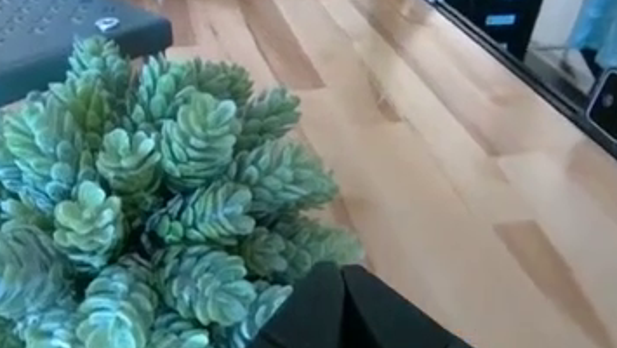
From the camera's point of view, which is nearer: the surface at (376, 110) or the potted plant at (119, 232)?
the potted plant at (119, 232)

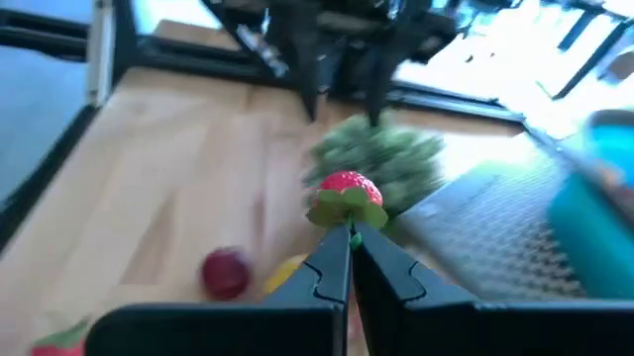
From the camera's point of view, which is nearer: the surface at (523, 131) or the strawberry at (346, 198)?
the strawberry at (346, 198)

